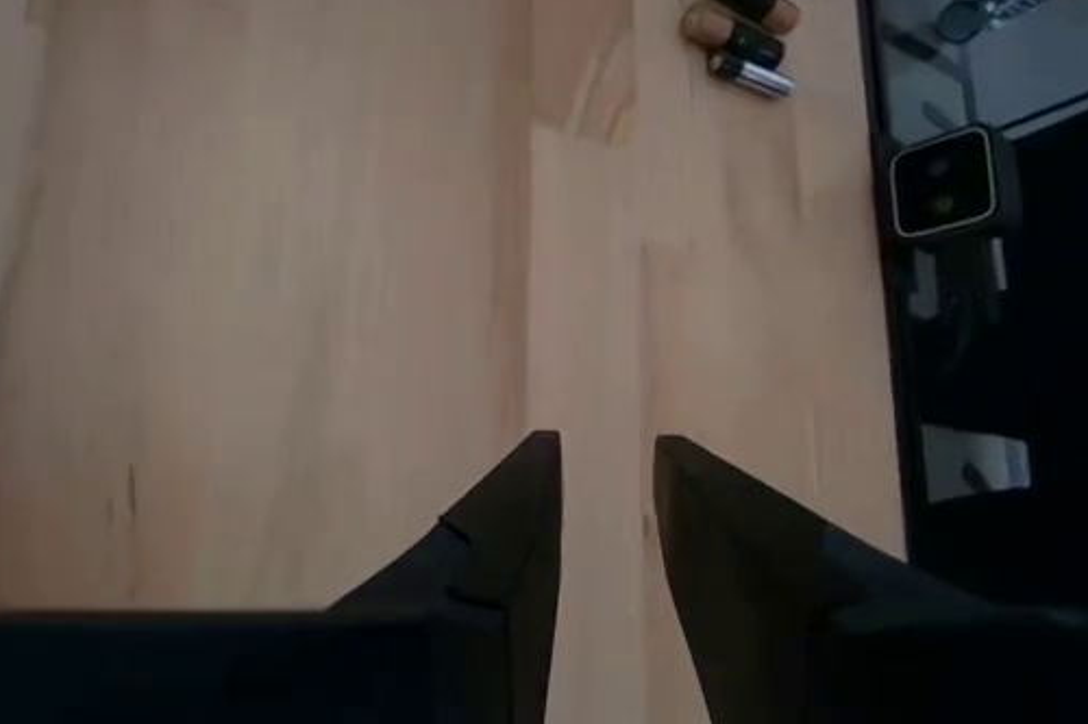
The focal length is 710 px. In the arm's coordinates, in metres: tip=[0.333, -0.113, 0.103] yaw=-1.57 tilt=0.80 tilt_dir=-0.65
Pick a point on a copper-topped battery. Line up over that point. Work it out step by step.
Copper-topped battery: at (712, 29)
Spot straight below the gripper: (379, 492)
Gap right in the picture: about 0.125 m
Gap up in the picture: about 0.189 m
Picture right, in the arm's axes = (cos(yaw), sin(yaw)) = (cos(-1.57), sin(-1.57)) = (0.001, -1.000)
Picture up, in the arm's axes = (-sin(yaw), cos(yaw)) = (1.000, 0.001)
Move = gap right * picture right + gap up * picture up = 0.125 * (0.001, -1.000) + 0.189 * (1.000, 0.001) = (0.189, -0.125) m
New position = tip + move = (0.333, -0.113) + (0.189, -0.125) = (0.522, -0.238) m
Length of the move = sqrt(0.189^2 + (-0.125)^2) = 0.227 m
Lined up already (within 0.02 m)? 0.227 >= 0.02, so no
